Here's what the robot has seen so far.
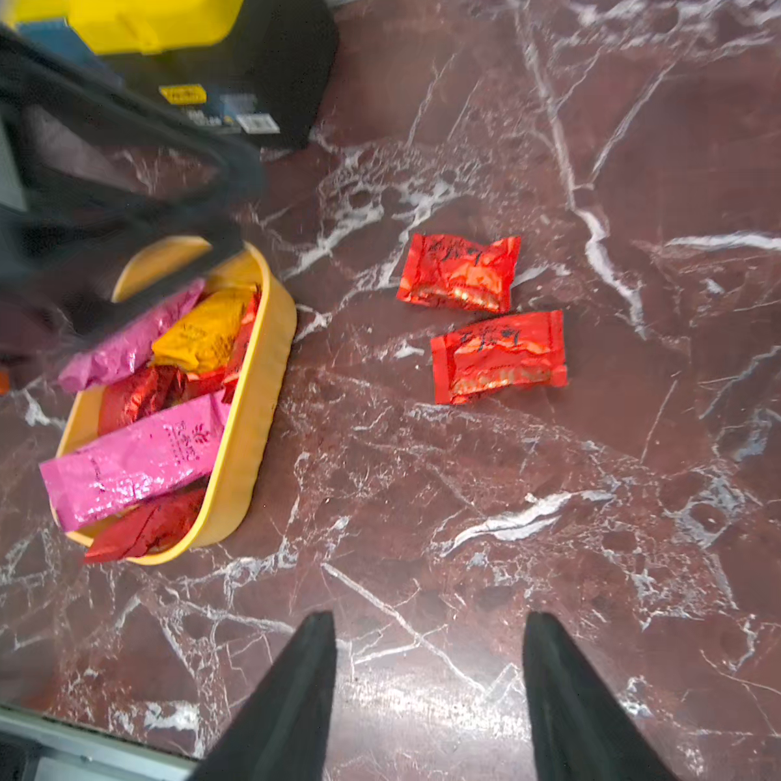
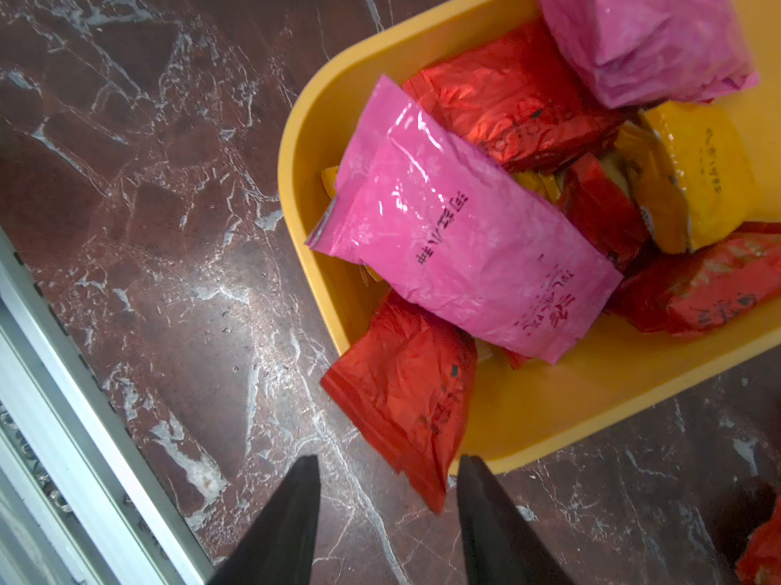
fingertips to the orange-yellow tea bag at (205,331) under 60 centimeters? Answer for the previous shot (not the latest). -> Yes
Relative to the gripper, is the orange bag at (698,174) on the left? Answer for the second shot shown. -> No
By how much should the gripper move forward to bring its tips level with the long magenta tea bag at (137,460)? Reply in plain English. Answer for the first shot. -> The forward distance from the fingertips along the tool axis to the long magenta tea bag at (137,460) is 21.0 centimeters.
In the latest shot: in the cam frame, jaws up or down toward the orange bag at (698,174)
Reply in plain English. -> To face the orange bag at (698,174) head-on, the arm should shift in its camera frame up.
